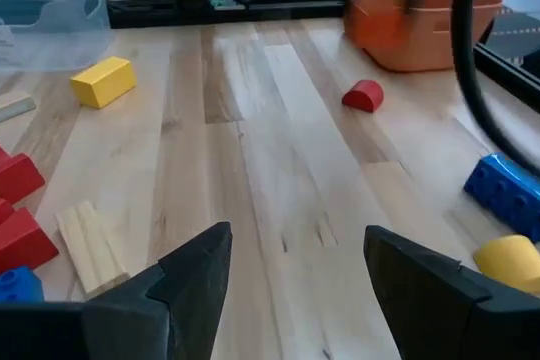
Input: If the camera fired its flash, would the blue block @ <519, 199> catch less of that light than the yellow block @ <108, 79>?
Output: no
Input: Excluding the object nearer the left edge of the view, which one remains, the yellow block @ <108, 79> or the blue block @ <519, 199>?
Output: the blue block
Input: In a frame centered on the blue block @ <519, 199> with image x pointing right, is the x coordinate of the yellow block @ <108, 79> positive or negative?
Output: negative
